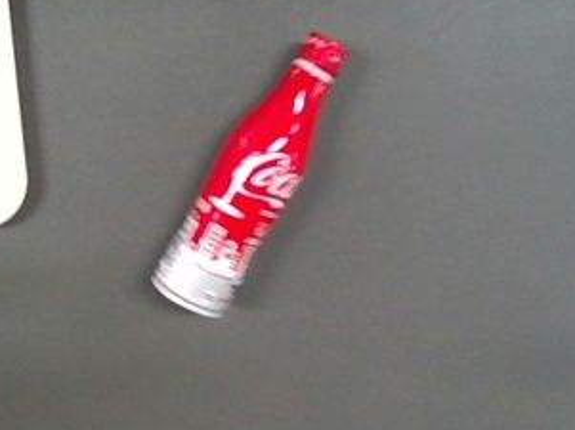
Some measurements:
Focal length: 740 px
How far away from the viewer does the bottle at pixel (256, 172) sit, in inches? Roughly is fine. 17
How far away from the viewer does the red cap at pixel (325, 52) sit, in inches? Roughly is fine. 17
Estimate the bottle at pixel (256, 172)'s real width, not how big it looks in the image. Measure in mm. 49
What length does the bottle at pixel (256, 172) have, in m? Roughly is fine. 0.19
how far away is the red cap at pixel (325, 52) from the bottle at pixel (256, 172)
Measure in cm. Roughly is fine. 8
